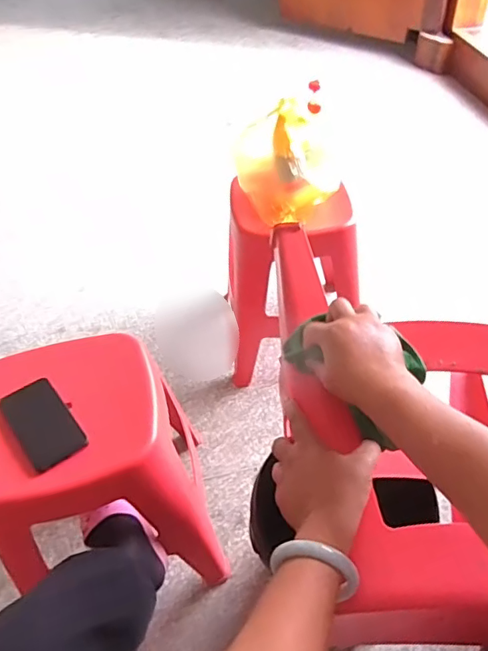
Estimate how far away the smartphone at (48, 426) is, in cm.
76.8
